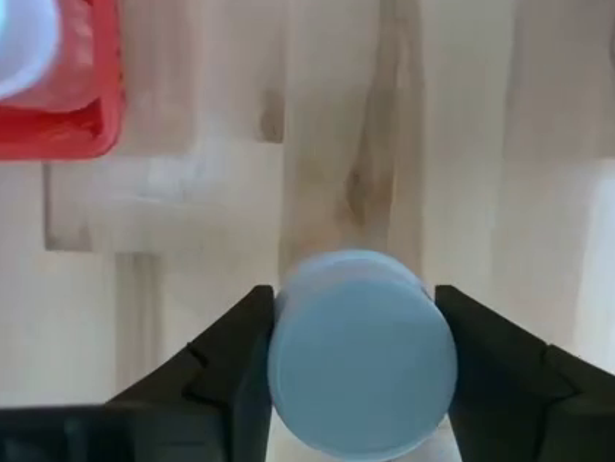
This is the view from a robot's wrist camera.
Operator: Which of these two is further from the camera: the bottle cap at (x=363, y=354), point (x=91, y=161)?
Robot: point (x=91, y=161)
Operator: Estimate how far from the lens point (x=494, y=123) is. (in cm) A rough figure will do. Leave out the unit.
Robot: 19
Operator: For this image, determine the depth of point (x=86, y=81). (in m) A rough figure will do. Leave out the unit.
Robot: 0.15
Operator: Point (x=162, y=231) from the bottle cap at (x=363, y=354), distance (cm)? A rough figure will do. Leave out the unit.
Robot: 12
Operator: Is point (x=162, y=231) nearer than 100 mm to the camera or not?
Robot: no
